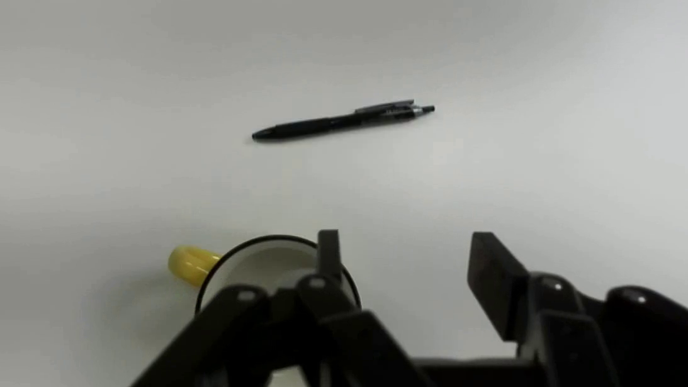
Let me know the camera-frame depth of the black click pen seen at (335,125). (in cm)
~35.2cm
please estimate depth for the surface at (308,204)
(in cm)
~35.0cm
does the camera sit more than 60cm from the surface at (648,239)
no
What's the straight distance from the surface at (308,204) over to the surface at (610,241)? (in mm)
~236mm
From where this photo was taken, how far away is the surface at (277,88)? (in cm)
~35.1cm
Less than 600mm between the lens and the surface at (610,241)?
yes
